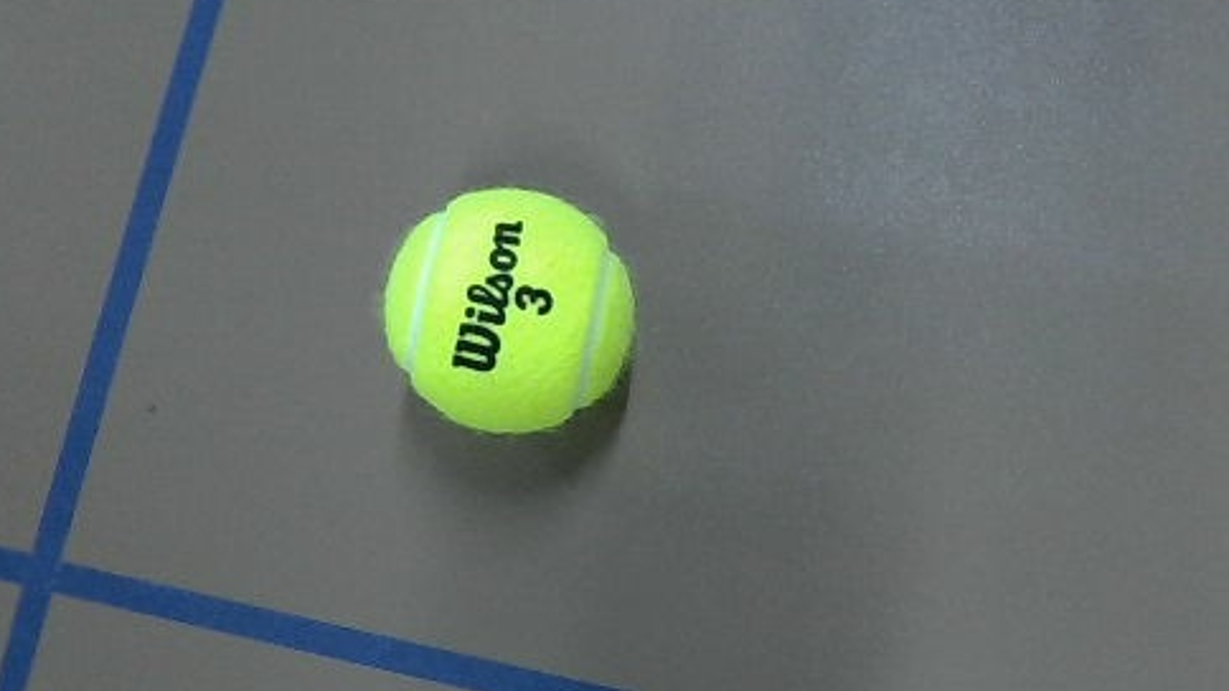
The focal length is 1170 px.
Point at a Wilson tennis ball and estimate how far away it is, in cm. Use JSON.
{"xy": [509, 308], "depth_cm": 30.5}
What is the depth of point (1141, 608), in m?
0.349
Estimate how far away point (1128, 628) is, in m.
0.348
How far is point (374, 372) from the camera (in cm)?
37.1
